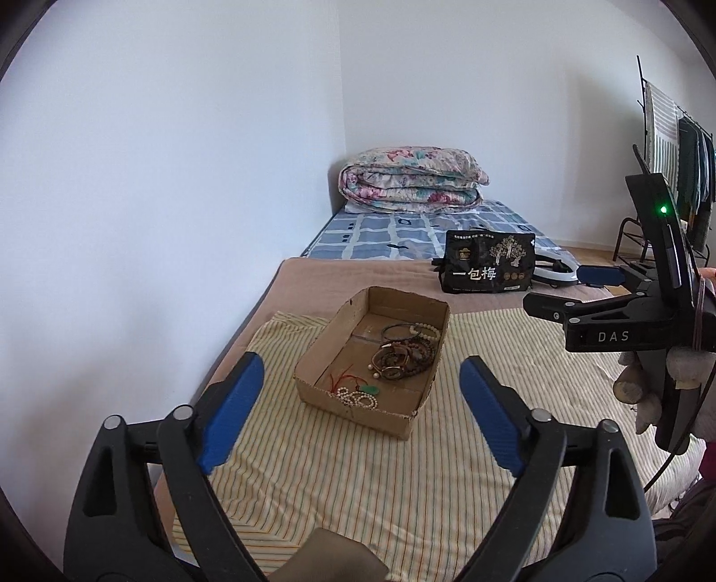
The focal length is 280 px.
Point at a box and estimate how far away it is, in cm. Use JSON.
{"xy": [349, 340], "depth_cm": 48.6}
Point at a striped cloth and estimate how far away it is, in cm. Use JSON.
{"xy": [421, 500], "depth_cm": 23.5}
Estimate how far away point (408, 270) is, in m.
0.739
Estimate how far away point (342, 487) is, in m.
0.255
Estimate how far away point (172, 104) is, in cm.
27.8
